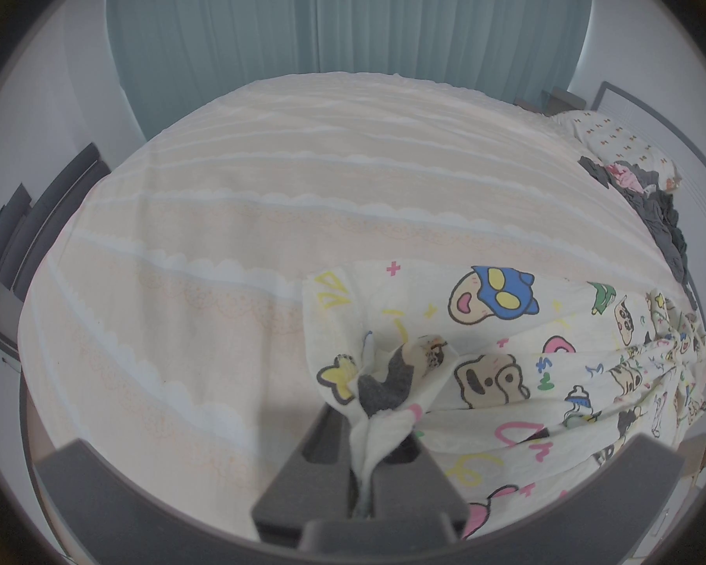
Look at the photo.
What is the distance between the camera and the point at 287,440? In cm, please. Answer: Roughly 7.1 centimeters.
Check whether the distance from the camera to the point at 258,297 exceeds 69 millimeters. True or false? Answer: true
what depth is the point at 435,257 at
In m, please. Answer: Close to 0.119 meters.
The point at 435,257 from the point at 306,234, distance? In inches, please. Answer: It comes to 3.3 inches.
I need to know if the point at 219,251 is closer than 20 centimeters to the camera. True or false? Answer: true
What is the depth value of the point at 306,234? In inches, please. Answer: The point at 306,234 sits about 5.2 inches away.
